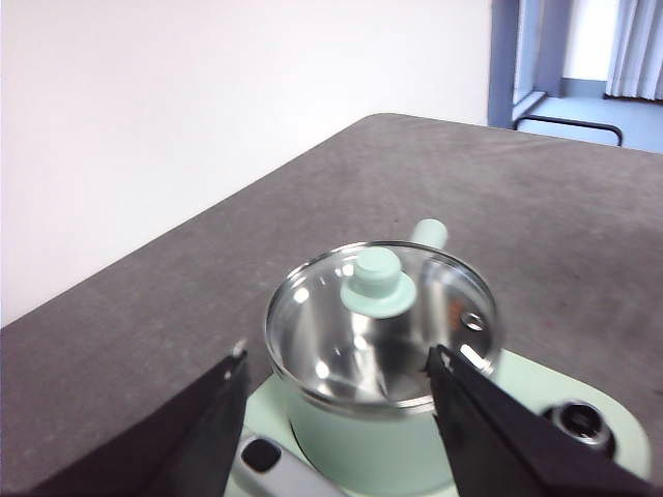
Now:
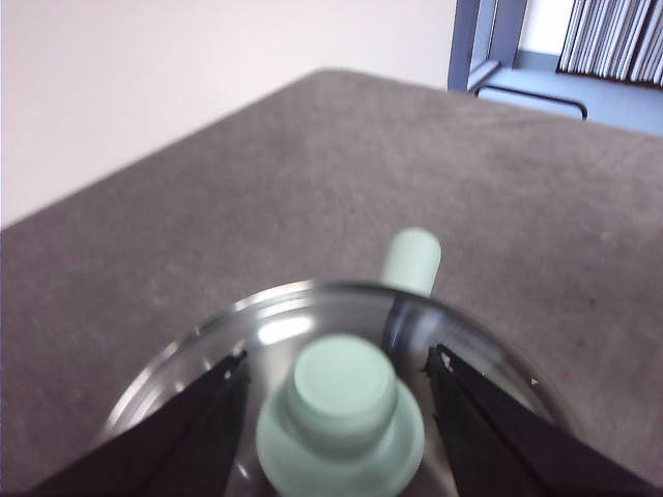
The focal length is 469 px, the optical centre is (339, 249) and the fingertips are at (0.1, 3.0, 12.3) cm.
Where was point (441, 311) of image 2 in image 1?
[435, 252]
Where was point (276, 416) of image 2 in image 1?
[348, 286]
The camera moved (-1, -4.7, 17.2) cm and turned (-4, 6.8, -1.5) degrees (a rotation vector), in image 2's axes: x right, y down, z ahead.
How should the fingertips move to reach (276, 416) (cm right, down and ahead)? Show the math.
In image 1: (348, 286)
Lens distortion: small
With the camera's turn undone = (348, 286) rotated by (4, -6.8, 1.5) degrees = (292, 253)
Disparity in y = 253 − 416 = -163 px
Pixels from centre = 253 − 249 = 4 px
Depth = (focal length × move down − pixels from centre × move ahead) ÷ disparity = (469 × (-4.7) − 4 × 17.2) ÷ (-163) = (-2204.3 − 68.8) ÷ (-163) = -2273.1 ÷ (-163) = 13.9 cm
Right of the camera = (x − centre x) × depth ÷ focal length = (276 − 339) × 13.9 ÷ 469 = -1.9 cm
Down from the camera = (y − centre y) × depth ÷ focal length = (416 − 249) × 13.9 ÷ 469 = 4.9 cm
Offset = (right, down, depth) − fingertips = (-1.9, 4.9, 13.9) − (0.1, 3.0, 12.3) = (-2.0, 1.9, 1.6) cm
Between the fingers? no
